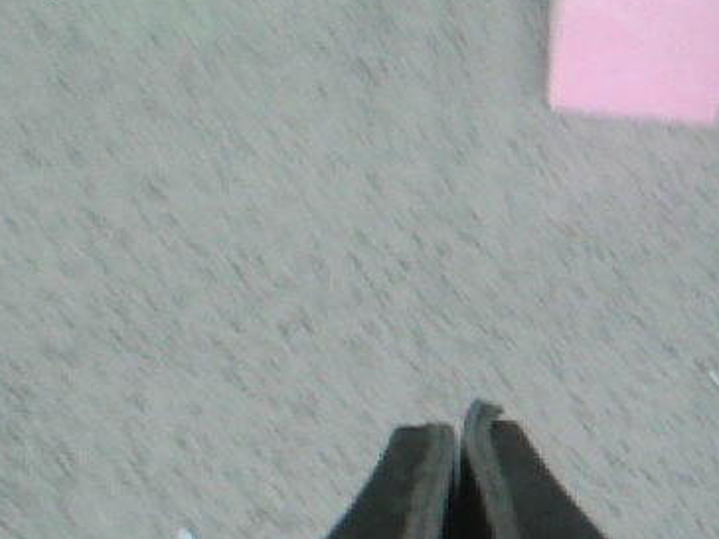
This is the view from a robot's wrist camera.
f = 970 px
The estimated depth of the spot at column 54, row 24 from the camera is 39.3 centimeters.
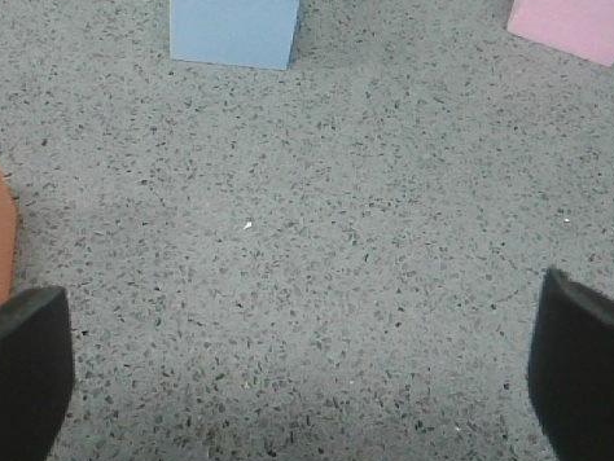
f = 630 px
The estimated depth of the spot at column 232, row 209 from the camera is 28.0 centimeters.
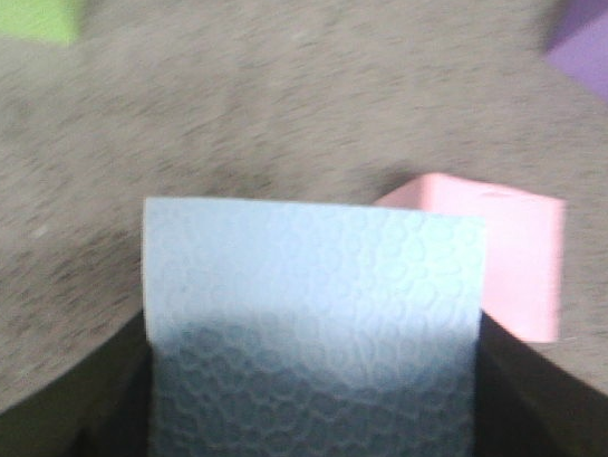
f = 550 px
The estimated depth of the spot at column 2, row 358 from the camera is 23.1 centimeters.
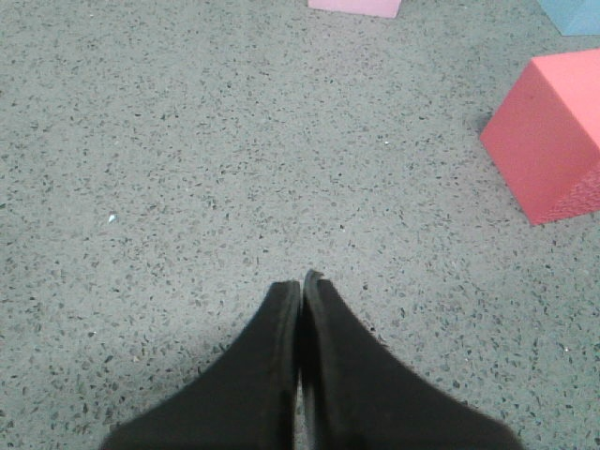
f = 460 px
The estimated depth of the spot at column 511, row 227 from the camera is 24.2 centimeters.
